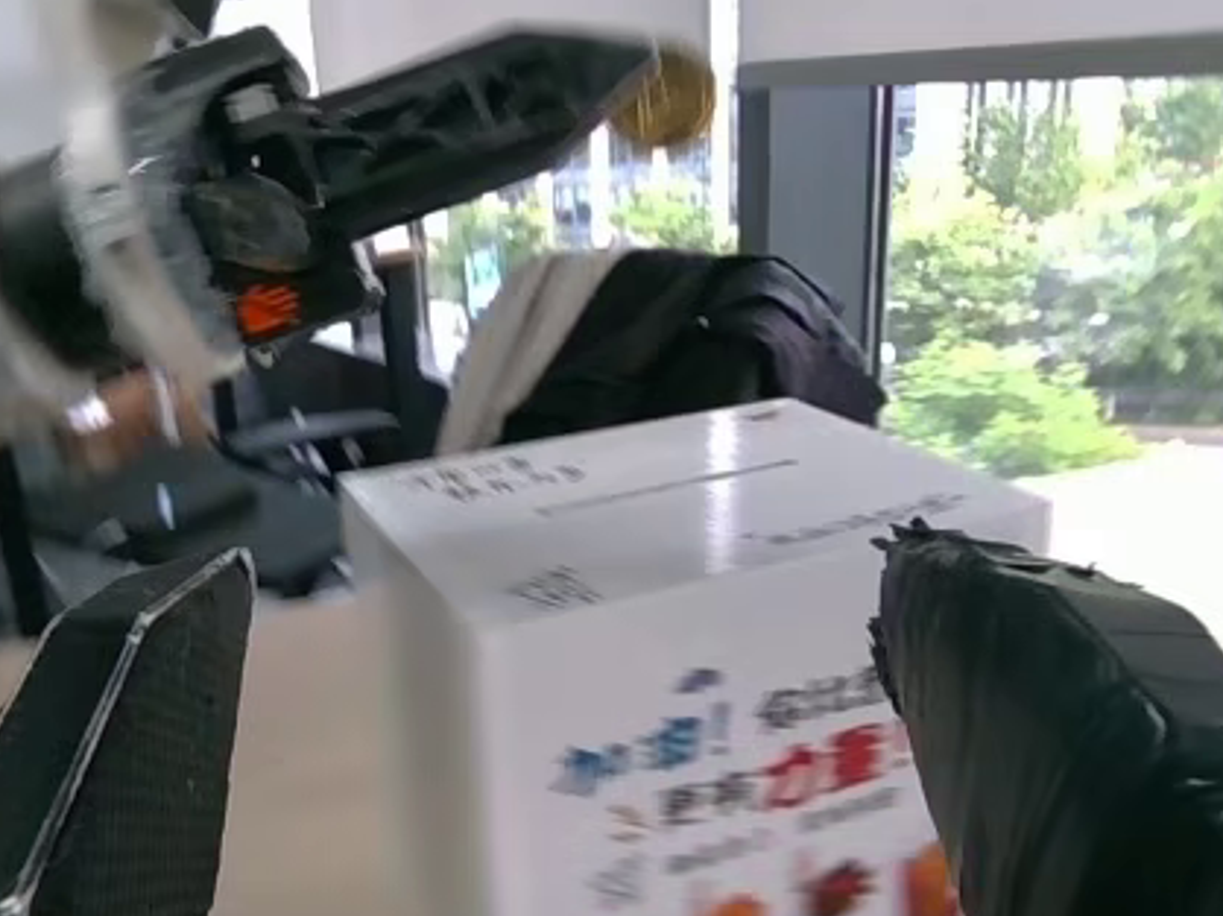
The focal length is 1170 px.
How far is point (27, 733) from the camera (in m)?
0.070
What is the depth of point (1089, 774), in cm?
7.0
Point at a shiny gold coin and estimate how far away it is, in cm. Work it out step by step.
Pixel: (662, 98)
Edges: (635, 151), (707, 55)
Apparent size = √((707 − 635)² + (151 − 55)²) = 120 px
Actual size ≈ 2.7 cm
Depth = focal length × actual size / apparent size = 1170 × 2.7 / 120 = 26.3 cm
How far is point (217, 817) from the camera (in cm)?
8.9
